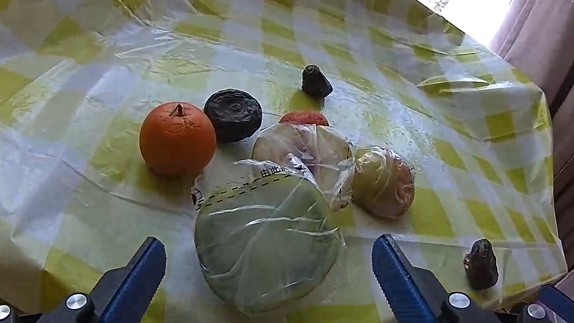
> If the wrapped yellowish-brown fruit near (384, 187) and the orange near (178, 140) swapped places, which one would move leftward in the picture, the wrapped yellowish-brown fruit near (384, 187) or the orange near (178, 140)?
The wrapped yellowish-brown fruit
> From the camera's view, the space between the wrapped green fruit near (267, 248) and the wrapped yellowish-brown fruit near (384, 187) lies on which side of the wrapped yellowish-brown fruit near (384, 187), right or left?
Left
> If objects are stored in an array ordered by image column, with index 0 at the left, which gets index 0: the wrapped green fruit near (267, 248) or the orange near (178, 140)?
The orange
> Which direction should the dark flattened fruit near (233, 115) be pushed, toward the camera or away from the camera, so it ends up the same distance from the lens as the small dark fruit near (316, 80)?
Away from the camera
